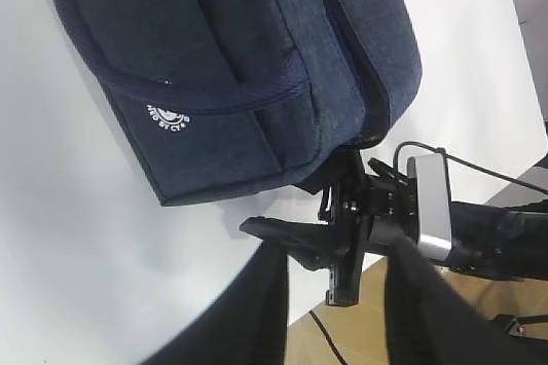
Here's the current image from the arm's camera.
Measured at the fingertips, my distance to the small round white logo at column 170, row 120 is 0.279 m.
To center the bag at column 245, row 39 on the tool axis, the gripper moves 0.053 m left and 0.021 m up.
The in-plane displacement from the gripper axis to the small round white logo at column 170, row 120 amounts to 0.120 m left and 0.046 m down.
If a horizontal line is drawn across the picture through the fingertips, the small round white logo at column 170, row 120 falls above it.
